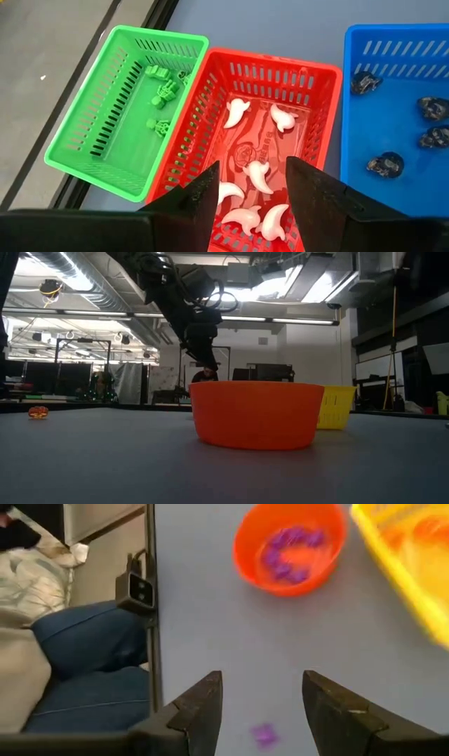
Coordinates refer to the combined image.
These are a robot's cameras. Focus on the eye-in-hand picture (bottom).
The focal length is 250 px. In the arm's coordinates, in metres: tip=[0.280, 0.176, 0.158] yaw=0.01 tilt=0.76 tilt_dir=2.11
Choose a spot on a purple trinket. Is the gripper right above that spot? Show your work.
Purple trinket: at (264, 735)
Going straight down, the gripper lands at: (320, 698)
Error right in the picture ≈ -0.060 m
Error up in the picture ≈ -0.037 m
Picture right, in the arm's axes = (cos(yaw), sin(yaw)) = (cos(0.01), sin(0.01)) = (1.000, 0.010)
Picture up, in the arm's axes = (-sin(yaw), cos(yaw)) = (-0.010, 1.000)
Move = error right * picture right + error up * picture up = -0.060 * (1.000, 0.010) + (-0.037) * (-0.010, 1.000) = (-0.060, -0.038) m
New position = tip + move = (0.280, 0.176) + (-0.060, -0.038) = (0.220, 0.138) m
Distance to move = sqrt((-0.060)^2 + (-0.038)^2) = 0.071 m
Lined up (within 0.02 m)? 0.071 >= 0.02, so no
